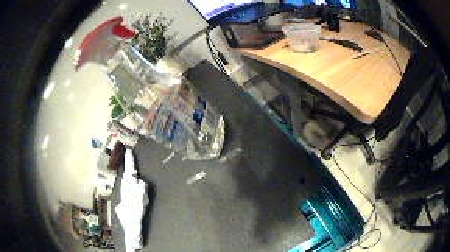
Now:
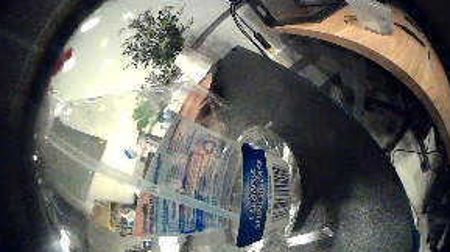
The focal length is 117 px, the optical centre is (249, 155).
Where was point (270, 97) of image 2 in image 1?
[217, 95]
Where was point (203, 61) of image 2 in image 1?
[177, 68]
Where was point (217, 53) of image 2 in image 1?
[188, 63]
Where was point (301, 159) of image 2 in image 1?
[226, 121]
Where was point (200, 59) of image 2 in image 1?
[175, 66]
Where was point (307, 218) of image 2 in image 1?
[228, 146]
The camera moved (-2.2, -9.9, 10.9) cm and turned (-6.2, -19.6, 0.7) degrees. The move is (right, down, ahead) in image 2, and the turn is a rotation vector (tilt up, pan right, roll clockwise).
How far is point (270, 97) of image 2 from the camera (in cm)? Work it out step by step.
Match in image 1: (217, 95)
Lens distortion: too large to triangulate
Estimated depth ~ 17.0 cm
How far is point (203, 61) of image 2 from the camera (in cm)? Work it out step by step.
Match in image 1: (177, 68)
Lens distortion: too large to triangulate
Estimated depth ~ 32.7 cm
